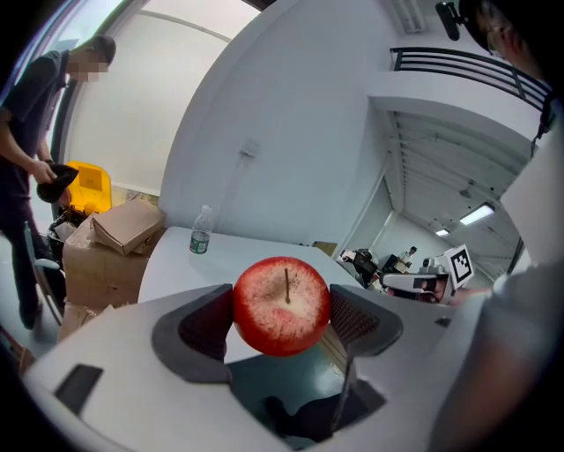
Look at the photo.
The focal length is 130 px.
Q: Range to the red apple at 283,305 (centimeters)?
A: Close to 7.2 centimeters.
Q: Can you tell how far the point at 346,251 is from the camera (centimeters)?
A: Looks like 311.7 centimeters.
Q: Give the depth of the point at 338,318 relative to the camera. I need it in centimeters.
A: 6.9 centimeters, roughly.
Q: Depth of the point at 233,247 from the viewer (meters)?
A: About 0.643 meters.
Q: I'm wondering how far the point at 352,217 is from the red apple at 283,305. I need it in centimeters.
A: Looks like 202.6 centimeters.
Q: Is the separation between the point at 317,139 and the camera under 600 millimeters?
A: no
